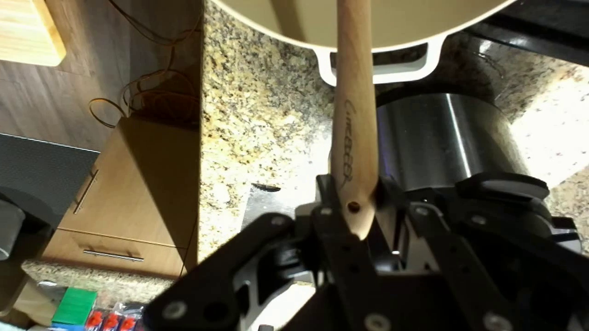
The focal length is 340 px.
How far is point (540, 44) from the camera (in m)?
0.321
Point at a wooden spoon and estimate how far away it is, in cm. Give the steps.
Pixel: (354, 110)
Edges: (333, 119), (376, 119)
Apparent size = 376 - 333 = 43 px
Physical size: about 2.1 cm
Depth = focal length * physical size / apparent size = 340 * 2.1 / 43 = 16.6 cm
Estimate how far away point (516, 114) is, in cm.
47.2
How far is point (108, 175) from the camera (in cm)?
142.5
